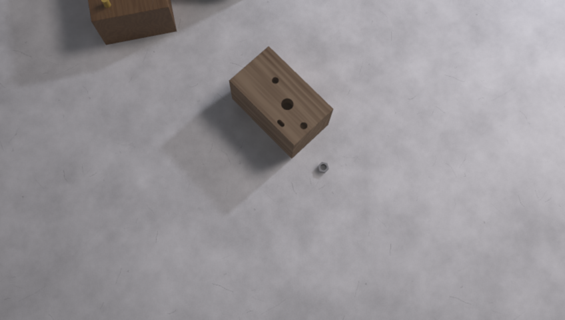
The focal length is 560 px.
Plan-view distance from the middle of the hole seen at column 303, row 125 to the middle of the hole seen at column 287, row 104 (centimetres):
3.4 cm
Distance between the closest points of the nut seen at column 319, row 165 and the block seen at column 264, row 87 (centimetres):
3.1 cm
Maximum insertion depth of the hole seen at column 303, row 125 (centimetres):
0.7 cm
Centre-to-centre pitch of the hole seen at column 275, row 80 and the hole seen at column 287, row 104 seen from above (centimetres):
3.5 cm
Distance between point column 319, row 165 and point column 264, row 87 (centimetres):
12.7 cm
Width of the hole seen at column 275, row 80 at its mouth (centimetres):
0.9 cm
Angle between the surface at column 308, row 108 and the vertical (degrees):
90°
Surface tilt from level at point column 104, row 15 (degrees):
2°
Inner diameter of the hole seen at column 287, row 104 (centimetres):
1.6 cm
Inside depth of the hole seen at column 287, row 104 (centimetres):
1.7 cm
